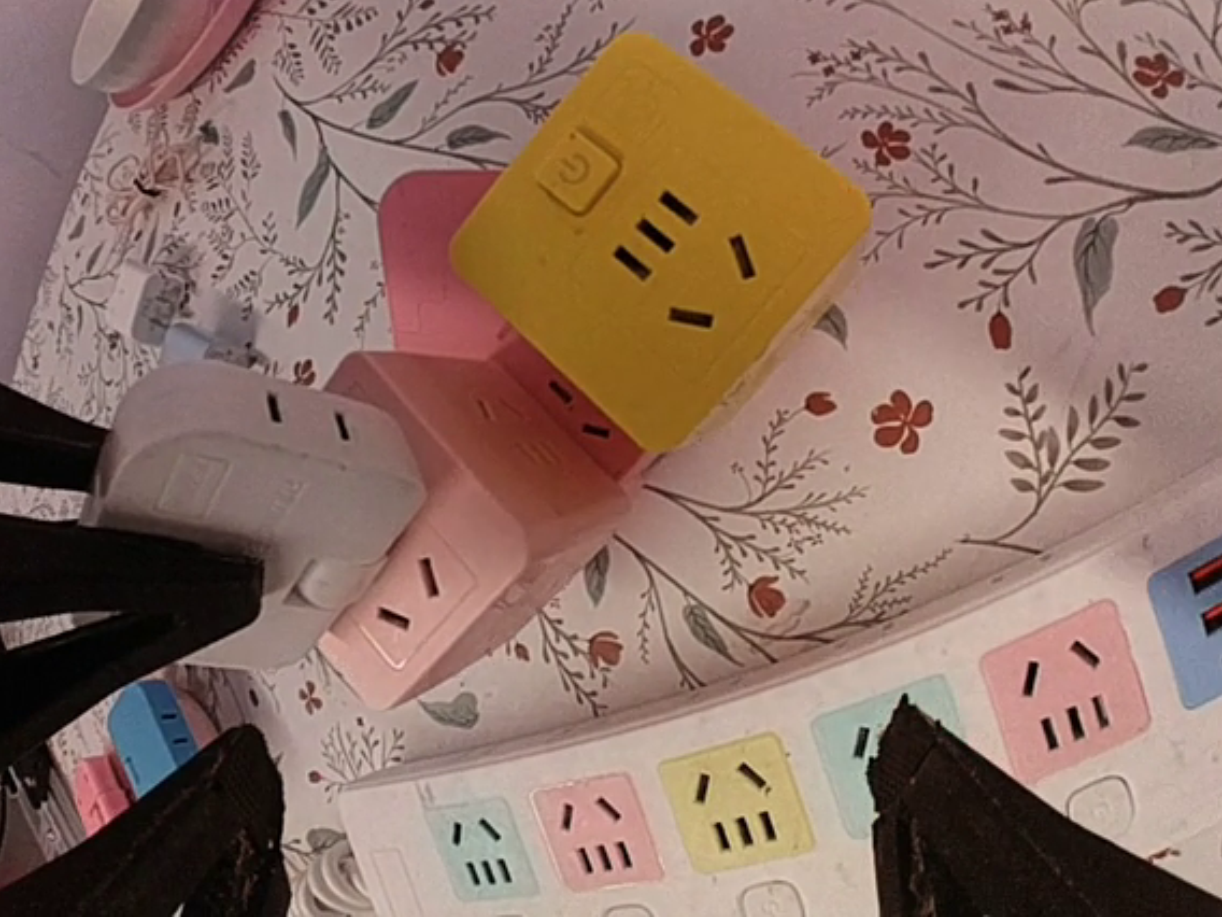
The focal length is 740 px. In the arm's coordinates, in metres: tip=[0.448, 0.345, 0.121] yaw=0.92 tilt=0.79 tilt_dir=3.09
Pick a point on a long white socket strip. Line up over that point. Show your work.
Long white socket strip: at (1149, 793)
Where the gripper would land: (770, 653)
Gap right in the image ≈ 0.098 m
Gap up in the image ≈ -0.035 m
Image right, in the arm's axes = (cos(yaw), sin(yaw)) = (cos(0.92), sin(0.92)) = (0.606, 0.796)
Image up, in the arm's axes = (-sin(yaw), cos(yaw)) = (-0.796, 0.606)
Move = gap right × image right + gap up × image up = 0.098 × (0.606, 0.796) + (-0.035) × (-0.796, 0.606) = (0.087, 0.057) m
Target = tip + move = (0.448, 0.345) + (0.087, 0.057) = (0.535, 0.402) m
Length of the move = √(0.087² + 0.057²) = 0.104 m
Lined up before the move (within 0.02 m)? 0.104 ≥ 0.02, so no
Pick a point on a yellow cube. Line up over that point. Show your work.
Yellow cube: at (661, 237)
Where the gripper would land: (770, 653)
Gap right in the image ≈ 0.007 m (measured parallel to the ground, though from here the point appears left of the landing spot)
Gap up in the image ≈ 0.083 m
Image right, in the arm's axes = (cos(yaw), sin(yaw)) = (cos(0.92), sin(0.92)) = (0.606, 0.796)
Image up, in the arm's axes = (-sin(yaw), cos(yaw)) = (-0.796, 0.606)
Move = gap right × image right + gap up × image up = 0.007 × (0.606, 0.796) + 0.083 × (-0.796, 0.606) = (-0.062, 0.056) m
Target = tip + move = (0.448, 0.345) + (-0.062, 0.056) = (0.386, 0.401) m
Length of the move = √((-0.062)² + 0.056²) = 0.084 m
Lined up before the move (within 0.02 m)? 0.084 ≥ 0.02, so no
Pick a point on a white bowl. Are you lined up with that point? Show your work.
White bowl: at (149, 7)
Where the gripper would land: (770, 653)
Gap right in the image ≈ -0.301 m
Gap up in the image ≈ 0.326 m
Image right, in the arm's axes = (cos(yaw), sin(yaw)) = (cos(0.92), sin(0.92)) = (0.606, 0.796)
Image up, in the arm's axes = (-sin(yaw), cos(yaw)) = (-0.796, 0.606)
Move = gap right × image right + gap up × image up = -0.301 × (0.606, 0.796) + 0.326 × (-0.796, 0.606) = (-0.442, -0.042) m
Target = tip + move = (0.448, 0.345) + (-0.442, -0.042) = (0.006, 0.303) m
Length of the move = √((-0.442)² + (-0.042)²) = 0.444 m
Lined up (within 0.02 m)? 0.444 ≥ 0.02, so no
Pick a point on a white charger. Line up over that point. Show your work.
White charger: at (285, 474)
Where the gripper would land: (770, 653)
Gap right in the image ≈ -0.041 m
Gap up in the image ≈ 0.043 m
Image right, in the arm's axes = (cos(yaw), sin(yaw)) = (cos(0.92), sin(0.92)) = (0.606, 0.796)
Image up, in the arm's axes = (-sin(yaw), cos(yaw)) = (-0.796, 0.606)
Move = gap right × image right + gap up × image up = -0.041 × (0.606, 0.796) + 0.043 × (-0.796, 0.606) = (-0.059, -0.007) m
Target = tip + move = (0.448, 0.345) + (-0.059, -0.007) = (0.389, 0.338) m
Length of the move = √((-0.059)² + (-0.007)²) = 0.059 m
Lined up before the move (within 0.02 m)? 0.059 ≥ 0.02, so no
